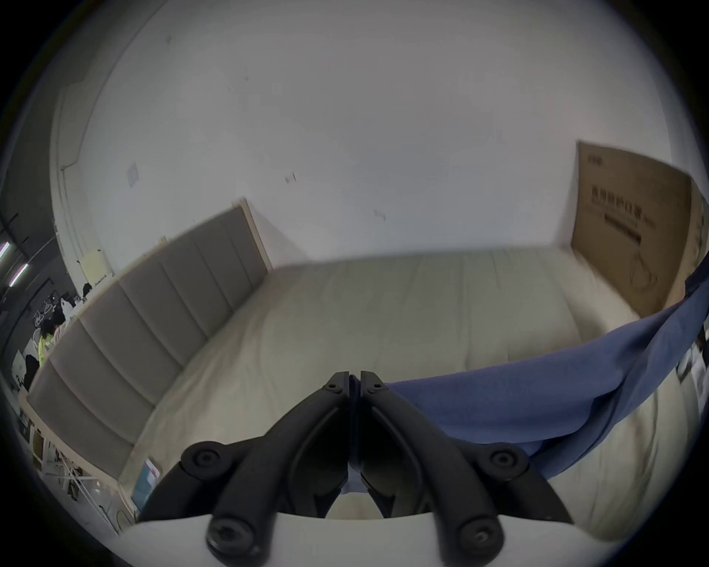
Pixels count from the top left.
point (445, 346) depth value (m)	0.414
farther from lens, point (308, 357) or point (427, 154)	point (427, 154)
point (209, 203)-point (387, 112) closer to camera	point (387, 112)
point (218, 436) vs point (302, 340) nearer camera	point (218, 436)
